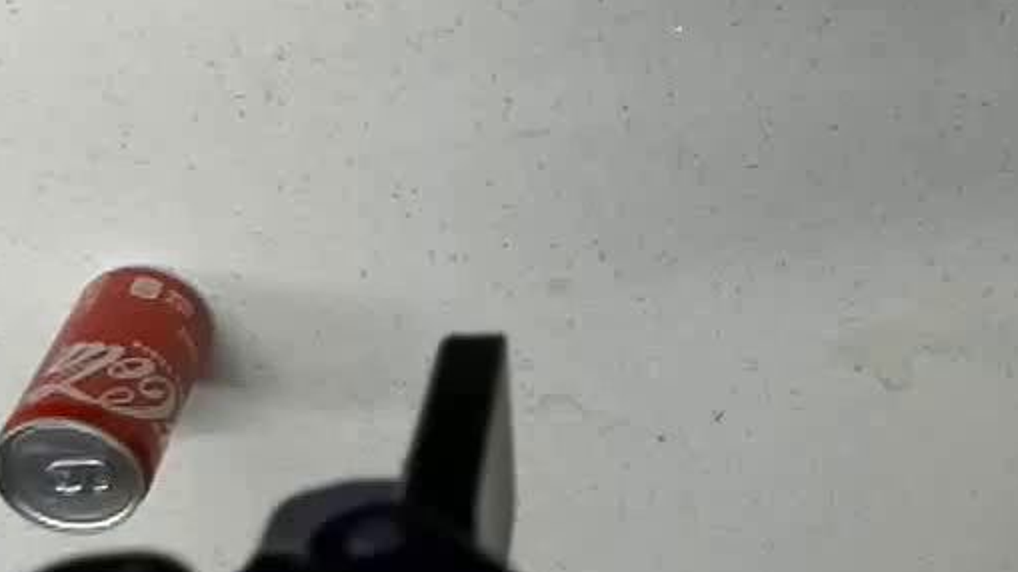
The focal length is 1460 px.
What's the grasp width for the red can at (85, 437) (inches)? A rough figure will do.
Just about 2in.
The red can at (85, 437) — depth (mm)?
About 525mm from the camera.
